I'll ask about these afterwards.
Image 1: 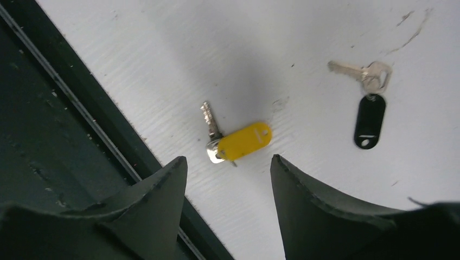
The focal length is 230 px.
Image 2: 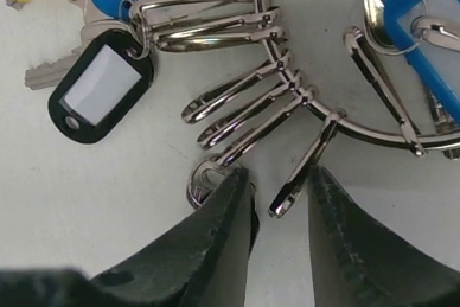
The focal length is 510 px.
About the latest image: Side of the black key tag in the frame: left.
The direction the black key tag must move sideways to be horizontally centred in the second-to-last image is left.
